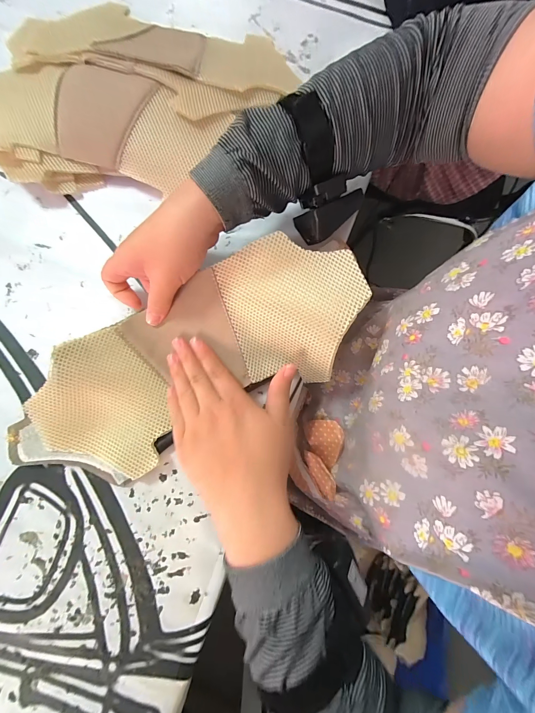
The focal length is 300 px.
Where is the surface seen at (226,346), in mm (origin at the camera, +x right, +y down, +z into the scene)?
(-41, -10, 293)

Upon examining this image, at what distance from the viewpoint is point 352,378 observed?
0.325 metres

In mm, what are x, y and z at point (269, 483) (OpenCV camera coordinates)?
(1, 99, 232)

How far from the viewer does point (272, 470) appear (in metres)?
0.237

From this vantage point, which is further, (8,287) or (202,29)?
(202,29)

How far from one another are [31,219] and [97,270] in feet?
0.334

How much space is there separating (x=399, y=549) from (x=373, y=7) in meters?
0.653

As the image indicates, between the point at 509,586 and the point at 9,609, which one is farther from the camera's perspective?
the point at 9,609

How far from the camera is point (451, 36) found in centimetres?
22.5

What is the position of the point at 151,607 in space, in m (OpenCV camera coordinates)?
(-0.106, 0.228, 0.271)

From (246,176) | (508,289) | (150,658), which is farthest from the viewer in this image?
(150,658)

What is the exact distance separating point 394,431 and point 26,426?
0.338 metres

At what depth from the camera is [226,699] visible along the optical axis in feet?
3.298

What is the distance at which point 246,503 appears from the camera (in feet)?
0.736

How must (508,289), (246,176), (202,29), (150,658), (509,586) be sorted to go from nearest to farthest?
(509,586) < (508,289) < (246,176) < (150,658) < (202,29)

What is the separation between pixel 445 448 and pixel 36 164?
1.547ft

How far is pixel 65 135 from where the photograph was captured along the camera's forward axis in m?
0.322

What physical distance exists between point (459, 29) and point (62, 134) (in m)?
0.378

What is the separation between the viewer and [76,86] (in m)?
0.330

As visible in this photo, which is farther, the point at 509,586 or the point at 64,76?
the point at 64,76

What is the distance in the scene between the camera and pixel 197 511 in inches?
11.19

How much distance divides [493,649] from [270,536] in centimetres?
12.9

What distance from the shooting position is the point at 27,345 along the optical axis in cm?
31.5
